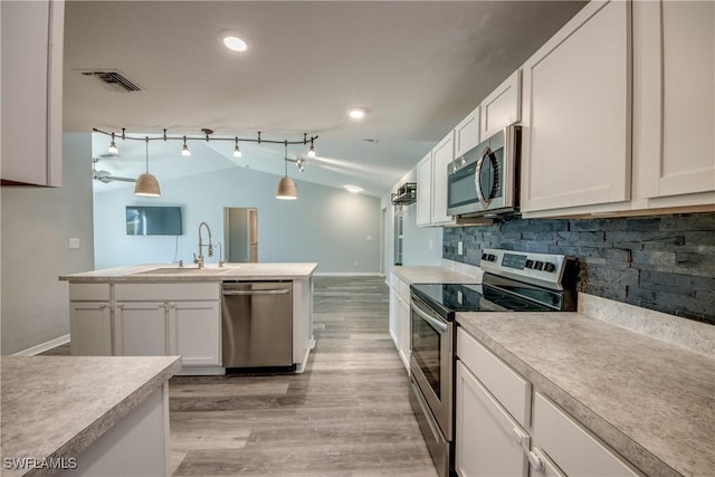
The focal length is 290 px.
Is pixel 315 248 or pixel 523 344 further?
pixel 315 248

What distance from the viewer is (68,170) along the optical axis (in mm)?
3389

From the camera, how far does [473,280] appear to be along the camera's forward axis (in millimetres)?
2330

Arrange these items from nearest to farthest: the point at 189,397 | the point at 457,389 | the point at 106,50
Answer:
1. the point at 457,389
2. the point at 106,50
3. the point at 189,397

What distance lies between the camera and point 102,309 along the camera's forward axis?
8.15 feet

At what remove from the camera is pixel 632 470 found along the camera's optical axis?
56 centimetres

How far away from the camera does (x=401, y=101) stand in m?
2.20

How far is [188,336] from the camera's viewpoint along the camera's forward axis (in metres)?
2.54

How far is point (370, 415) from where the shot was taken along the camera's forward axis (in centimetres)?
205

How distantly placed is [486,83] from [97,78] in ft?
8.29

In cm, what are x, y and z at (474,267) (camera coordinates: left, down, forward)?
(-99, 25, 248)

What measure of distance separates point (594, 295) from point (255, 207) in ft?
27.1

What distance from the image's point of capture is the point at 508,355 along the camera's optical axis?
3.12 feet

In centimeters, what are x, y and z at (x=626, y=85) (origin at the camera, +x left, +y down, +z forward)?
(-77, -44, 84)

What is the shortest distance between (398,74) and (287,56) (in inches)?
26.4

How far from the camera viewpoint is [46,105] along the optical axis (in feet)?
1.85

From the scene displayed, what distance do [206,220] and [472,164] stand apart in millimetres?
8300

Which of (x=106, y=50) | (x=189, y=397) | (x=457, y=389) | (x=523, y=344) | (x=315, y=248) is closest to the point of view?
(x=523, y=344)

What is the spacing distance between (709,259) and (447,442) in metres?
1.23

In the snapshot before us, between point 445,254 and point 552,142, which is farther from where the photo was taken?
point 445,254

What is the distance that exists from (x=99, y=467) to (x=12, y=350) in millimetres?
3554

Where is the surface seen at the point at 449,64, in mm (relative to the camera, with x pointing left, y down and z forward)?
(-535, -1012, 1704)
